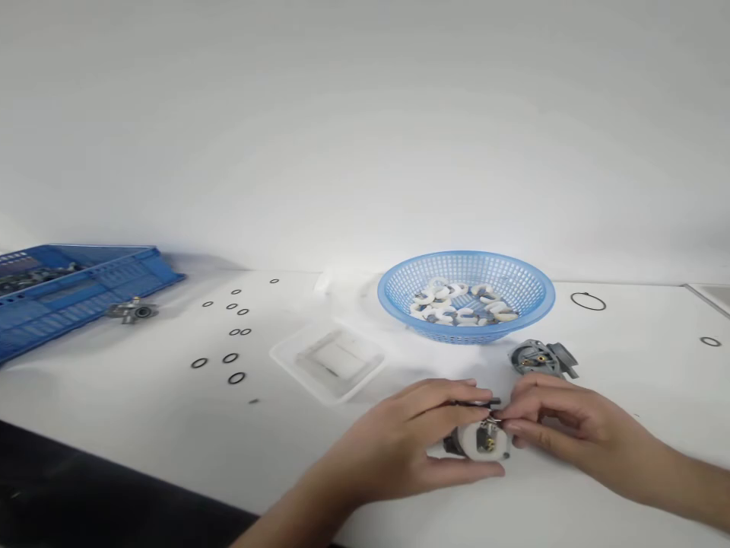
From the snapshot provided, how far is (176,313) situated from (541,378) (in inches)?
30.02

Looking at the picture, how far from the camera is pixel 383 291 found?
40.6cm

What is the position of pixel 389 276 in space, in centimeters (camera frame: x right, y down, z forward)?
(4.7, 0.7, 44.7)

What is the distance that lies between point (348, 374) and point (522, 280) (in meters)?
0.36

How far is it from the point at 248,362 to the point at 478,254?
0.50 m

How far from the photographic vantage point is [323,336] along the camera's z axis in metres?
0.45

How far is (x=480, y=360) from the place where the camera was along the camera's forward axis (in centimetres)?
33.4

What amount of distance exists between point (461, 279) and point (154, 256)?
84.2 cm

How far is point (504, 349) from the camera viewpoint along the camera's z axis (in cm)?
34.2

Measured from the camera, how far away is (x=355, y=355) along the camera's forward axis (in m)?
0.40

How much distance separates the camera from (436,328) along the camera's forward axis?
31.6 centimetres

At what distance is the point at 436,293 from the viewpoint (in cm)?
47.2

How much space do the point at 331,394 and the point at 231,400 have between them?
151mm

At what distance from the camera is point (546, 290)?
0.32 meters

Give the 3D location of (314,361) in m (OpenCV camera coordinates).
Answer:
(-0.079, 0.188, 0.412)

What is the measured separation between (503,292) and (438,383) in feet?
1.02

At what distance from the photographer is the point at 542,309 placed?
28.6 cm

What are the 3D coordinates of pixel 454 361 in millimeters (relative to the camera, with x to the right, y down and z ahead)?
(135, 174, 344)
